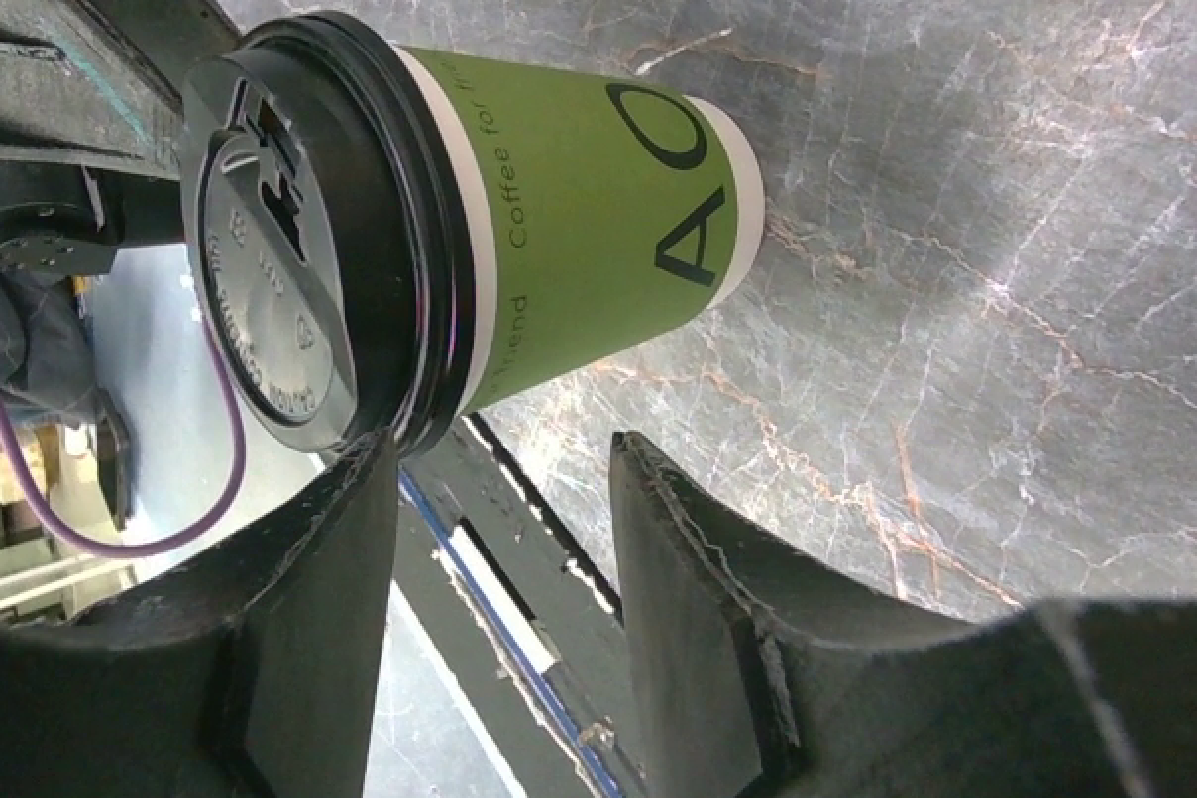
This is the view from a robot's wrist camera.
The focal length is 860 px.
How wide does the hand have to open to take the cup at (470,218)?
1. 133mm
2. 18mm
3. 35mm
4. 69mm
4
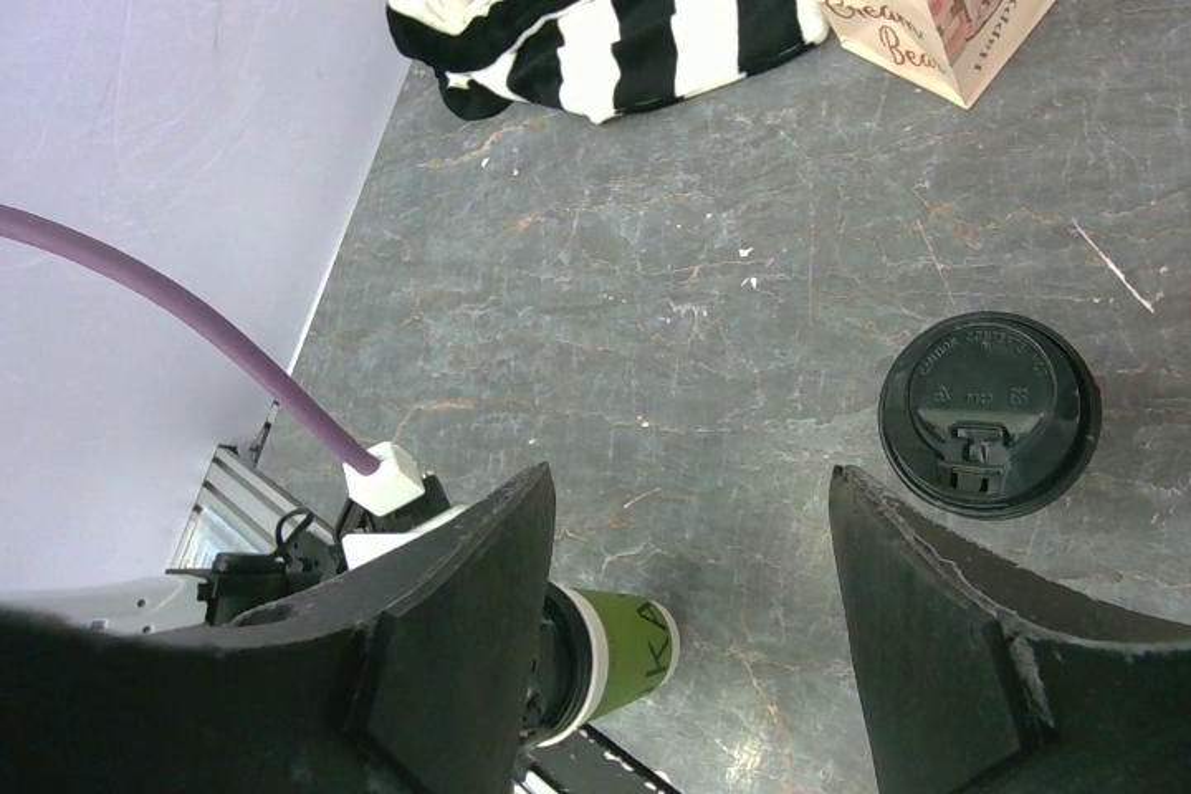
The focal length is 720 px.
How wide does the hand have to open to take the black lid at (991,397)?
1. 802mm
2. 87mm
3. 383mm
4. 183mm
2
